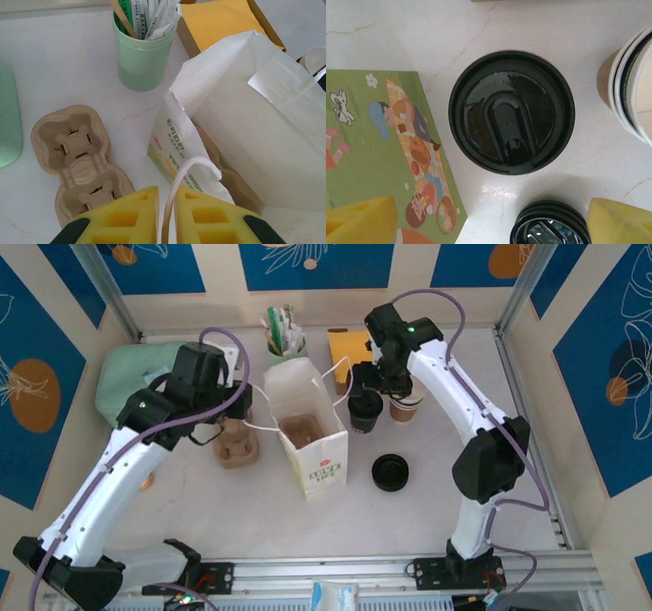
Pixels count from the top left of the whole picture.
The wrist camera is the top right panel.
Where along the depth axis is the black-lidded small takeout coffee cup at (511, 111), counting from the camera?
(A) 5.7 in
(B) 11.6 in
(A)
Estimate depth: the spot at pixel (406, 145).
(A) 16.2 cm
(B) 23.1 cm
(B)
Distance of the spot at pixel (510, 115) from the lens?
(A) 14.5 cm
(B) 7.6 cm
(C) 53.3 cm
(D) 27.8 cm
(A)
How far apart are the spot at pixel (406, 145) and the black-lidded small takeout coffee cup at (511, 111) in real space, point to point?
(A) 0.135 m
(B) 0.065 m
(A)
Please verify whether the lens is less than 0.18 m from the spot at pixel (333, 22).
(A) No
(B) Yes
(A)
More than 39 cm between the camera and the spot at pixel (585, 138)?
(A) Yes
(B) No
(B)
